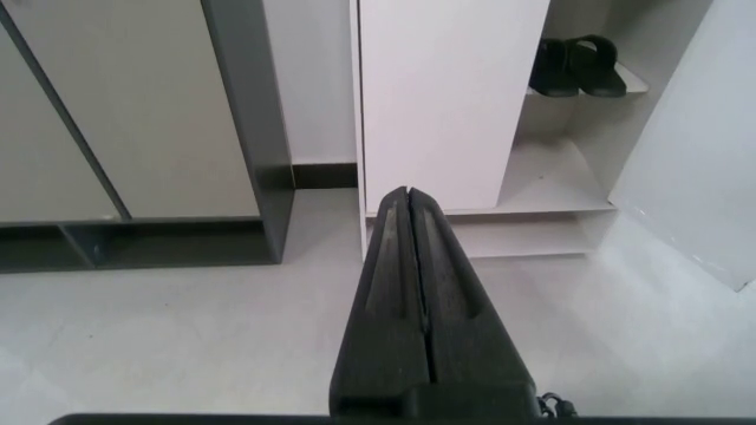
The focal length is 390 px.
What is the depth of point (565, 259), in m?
0.805
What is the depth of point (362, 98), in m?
0.558
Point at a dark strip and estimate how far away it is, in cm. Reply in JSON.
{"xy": [83, 145], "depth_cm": 59.4}
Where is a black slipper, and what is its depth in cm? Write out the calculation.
Location: (592, 63)
Edges: (571, 74), (615, 63)
Size in pixels = sqrt((615 - 571)**2 + (74 - 63)**2) = 45 px
True size ~ 7.8 cm
Distance from the camera = focal length * true size / size in pixels = 390 * 7.8 / 45 = 67.6 cm
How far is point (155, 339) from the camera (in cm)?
68.3
